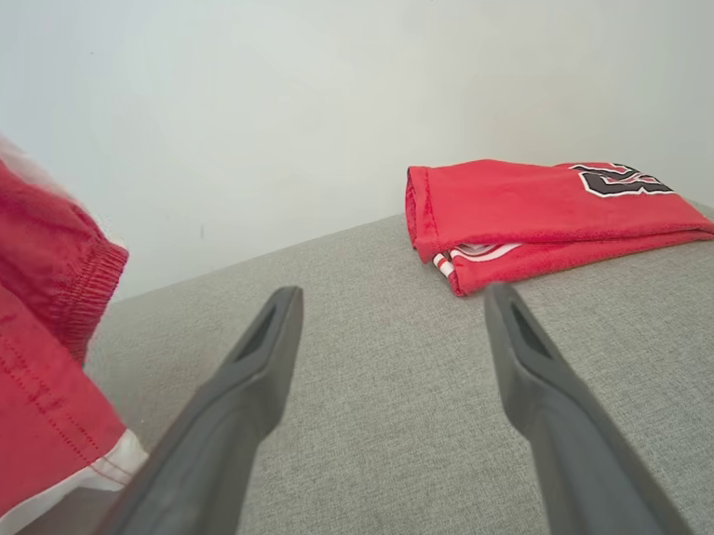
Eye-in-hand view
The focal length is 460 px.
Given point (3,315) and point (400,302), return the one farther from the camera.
Point (400,302)
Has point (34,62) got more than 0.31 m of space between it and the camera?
Yes
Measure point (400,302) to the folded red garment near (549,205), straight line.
0.142 m
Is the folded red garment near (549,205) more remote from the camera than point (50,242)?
Yes
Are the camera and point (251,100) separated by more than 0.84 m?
No
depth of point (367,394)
0.257 m
